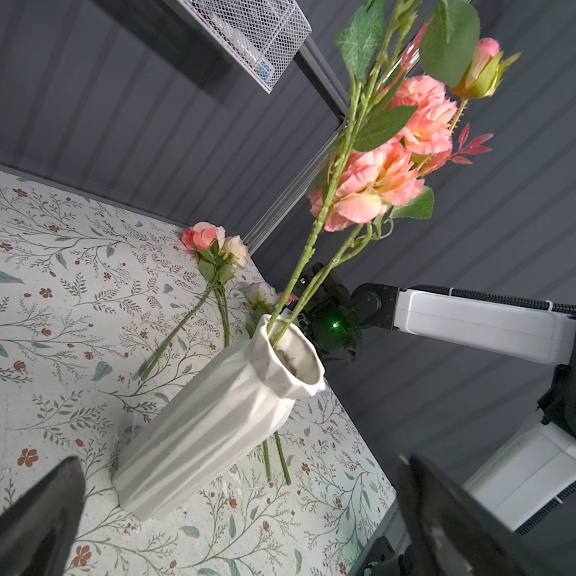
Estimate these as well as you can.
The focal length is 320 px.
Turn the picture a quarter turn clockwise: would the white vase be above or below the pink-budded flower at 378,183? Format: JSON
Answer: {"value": "above"}
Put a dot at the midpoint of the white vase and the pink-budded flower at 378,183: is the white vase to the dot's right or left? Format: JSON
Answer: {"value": "left"}
